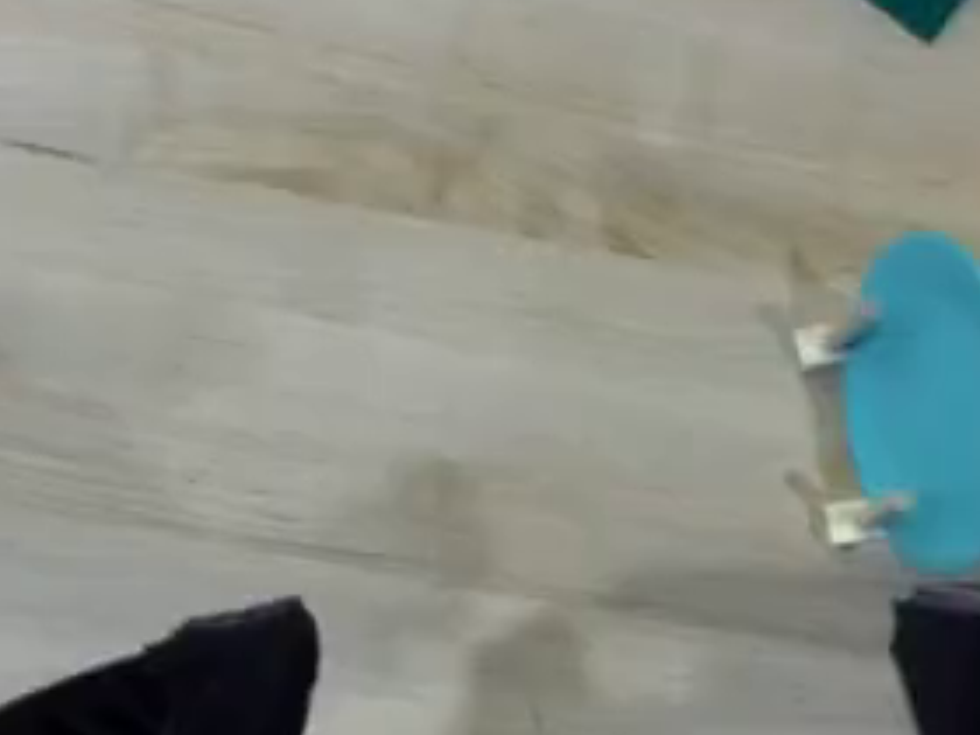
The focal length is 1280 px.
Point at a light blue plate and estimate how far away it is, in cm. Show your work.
Position in the image: (936, 376)
Endpoints: (936, 236), (936, 572)
Span in the image = 572 − 236 = 336 px
True span ≈ 11.2 cm
Depth = focal length × true span / span in the image = 1280 × 11.2 / 336 = 42.7 cm
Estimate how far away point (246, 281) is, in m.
0.485
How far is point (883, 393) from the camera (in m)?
0.462
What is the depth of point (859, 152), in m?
0.503
